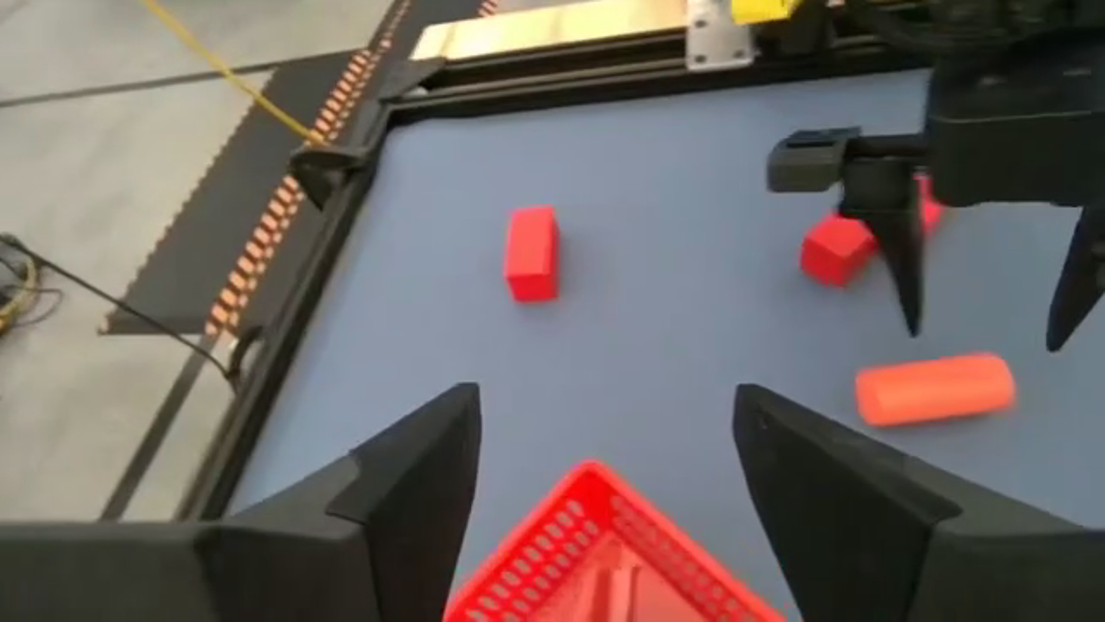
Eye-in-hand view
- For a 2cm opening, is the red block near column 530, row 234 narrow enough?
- No.
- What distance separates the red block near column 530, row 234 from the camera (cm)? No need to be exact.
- 38cm.
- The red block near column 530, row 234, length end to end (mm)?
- 65mm.
